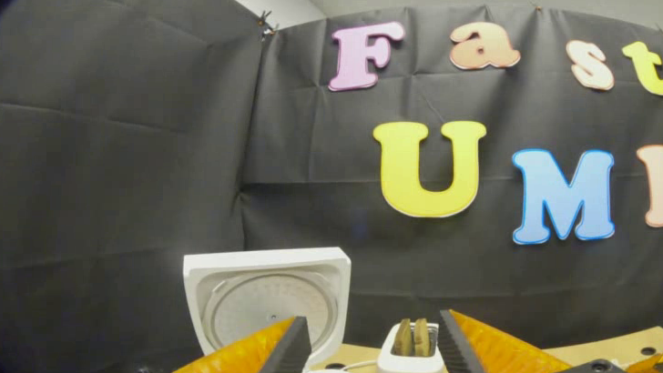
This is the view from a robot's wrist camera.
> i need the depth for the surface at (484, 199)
0.801 m
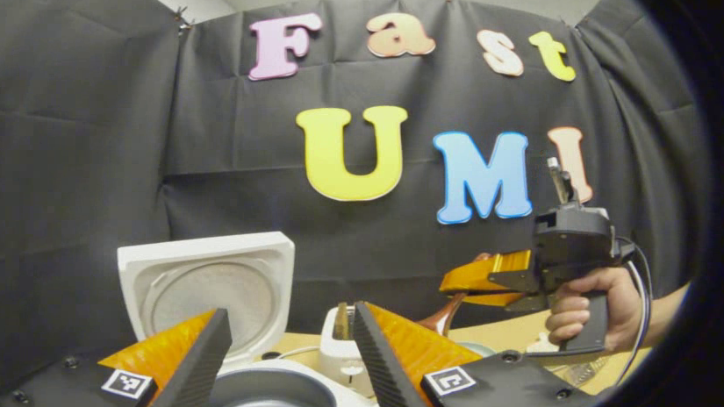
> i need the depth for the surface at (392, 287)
0.905 m
